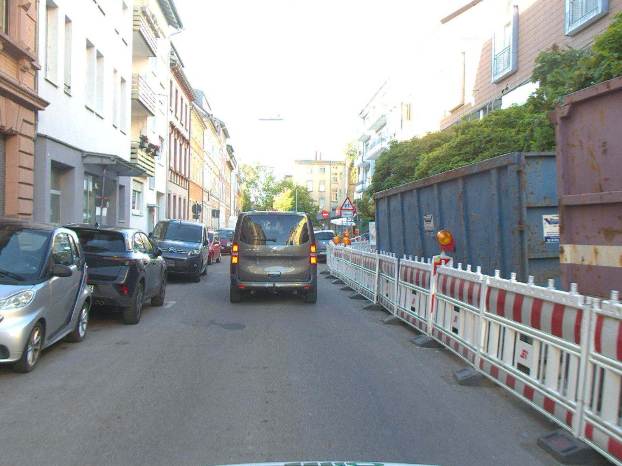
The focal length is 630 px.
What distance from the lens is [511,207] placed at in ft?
24.1

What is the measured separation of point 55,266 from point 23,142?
7716 mm

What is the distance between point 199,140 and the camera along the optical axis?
53807 millimetres

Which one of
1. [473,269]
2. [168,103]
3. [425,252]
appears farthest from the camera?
[168,103]

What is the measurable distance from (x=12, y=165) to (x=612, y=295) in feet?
41.5

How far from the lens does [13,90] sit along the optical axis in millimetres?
12803

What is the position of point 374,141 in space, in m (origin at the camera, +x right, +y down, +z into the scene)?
(6.42, -8.76, 63.34)

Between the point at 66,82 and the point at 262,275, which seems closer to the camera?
the point at 262,275

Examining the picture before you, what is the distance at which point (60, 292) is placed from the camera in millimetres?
7440

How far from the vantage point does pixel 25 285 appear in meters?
6.77

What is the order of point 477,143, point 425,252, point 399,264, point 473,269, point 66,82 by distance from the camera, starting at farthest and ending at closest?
point 66,82 → point 477,143 → point 399,264 → point 425,252 → point 473,269

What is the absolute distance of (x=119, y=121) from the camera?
23.9 meters

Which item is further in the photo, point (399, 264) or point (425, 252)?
point (399, 264)

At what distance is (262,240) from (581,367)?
8320mm

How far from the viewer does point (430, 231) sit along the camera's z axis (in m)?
9.98

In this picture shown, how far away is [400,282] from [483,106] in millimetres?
18944

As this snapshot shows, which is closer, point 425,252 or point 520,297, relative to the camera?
point 520,297

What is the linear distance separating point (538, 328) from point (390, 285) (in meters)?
6.49

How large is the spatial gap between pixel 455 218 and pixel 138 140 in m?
24.1

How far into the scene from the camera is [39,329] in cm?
696

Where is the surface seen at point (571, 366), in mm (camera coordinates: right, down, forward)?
(2012, 987, 4890)

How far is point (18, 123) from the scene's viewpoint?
1353 cm

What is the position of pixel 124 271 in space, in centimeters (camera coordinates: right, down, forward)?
(-293, 58, 981)
